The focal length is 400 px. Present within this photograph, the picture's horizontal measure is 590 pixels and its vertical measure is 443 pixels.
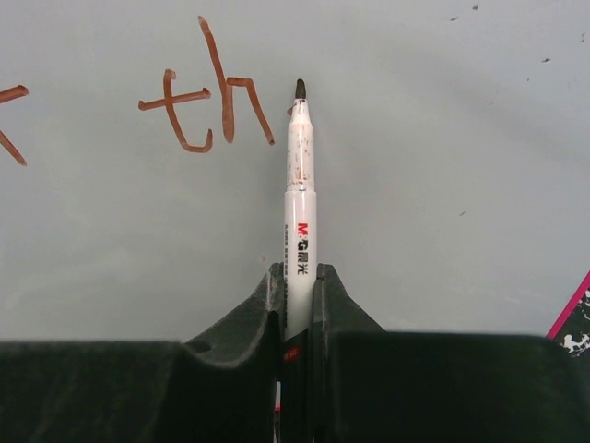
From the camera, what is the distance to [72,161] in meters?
0.14

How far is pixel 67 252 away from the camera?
172 millimetres

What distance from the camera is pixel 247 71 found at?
0.14 meters

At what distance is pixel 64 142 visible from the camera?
14.0 cm

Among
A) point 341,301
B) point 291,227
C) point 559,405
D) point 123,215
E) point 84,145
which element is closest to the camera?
point 559,405

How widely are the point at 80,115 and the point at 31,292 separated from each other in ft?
0.31

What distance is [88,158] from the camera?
0.14 meters

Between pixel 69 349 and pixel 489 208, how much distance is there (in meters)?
0.20

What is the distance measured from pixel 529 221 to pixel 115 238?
0.20 m

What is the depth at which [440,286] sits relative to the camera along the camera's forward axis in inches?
8.59

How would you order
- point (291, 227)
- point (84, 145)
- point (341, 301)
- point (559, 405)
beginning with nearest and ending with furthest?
point (559, 405) < point (341, 301) < point (291, 227) < point (84, 145)

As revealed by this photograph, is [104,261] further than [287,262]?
Yes

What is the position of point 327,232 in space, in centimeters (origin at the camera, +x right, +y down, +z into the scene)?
(1.6, 0.5, 18.7)

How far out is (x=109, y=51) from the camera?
12.6 cm

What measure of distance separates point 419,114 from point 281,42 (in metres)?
0.06

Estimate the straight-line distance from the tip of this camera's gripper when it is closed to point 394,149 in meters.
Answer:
0.07

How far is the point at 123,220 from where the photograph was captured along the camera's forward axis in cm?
16.5

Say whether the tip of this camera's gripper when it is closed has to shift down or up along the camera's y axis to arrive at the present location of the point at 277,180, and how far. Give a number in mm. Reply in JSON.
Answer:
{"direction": "up", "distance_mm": 36}

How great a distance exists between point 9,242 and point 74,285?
3.2cm

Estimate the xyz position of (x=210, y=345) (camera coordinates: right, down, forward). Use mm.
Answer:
(-16, 23, 75)

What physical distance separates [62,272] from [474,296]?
0.687 feet

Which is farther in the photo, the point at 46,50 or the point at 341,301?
the point at 46,50

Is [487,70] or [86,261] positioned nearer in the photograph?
[487,70]

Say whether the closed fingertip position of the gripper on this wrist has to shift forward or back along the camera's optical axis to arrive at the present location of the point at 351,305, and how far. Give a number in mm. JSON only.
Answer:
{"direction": "back", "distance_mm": 50}

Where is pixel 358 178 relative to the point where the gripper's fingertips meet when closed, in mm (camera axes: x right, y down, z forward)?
(24, -38, 22)

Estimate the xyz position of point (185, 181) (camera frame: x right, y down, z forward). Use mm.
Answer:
(-42, -16, 160)

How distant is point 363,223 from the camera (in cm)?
18.8
